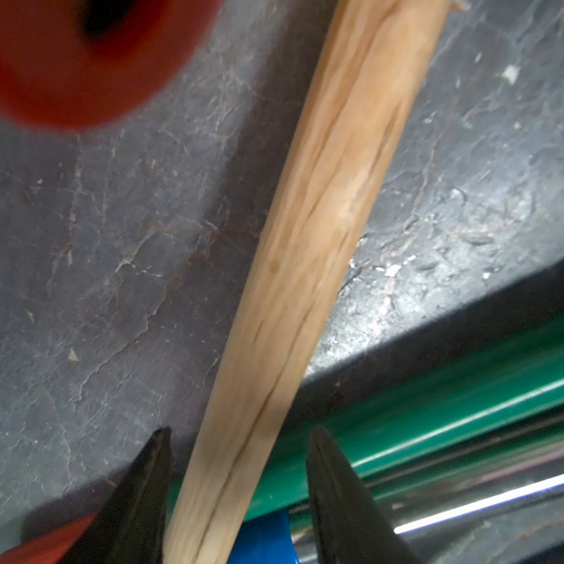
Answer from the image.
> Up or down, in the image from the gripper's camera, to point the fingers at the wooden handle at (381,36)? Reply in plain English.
Per the wrist feed, pointing the jaws at the wooden handle needs a move up.
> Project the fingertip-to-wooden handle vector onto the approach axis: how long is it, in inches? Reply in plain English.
Moving straight along its axis, the tool tip reaches the level of the wooden handle after 1.0 inches.
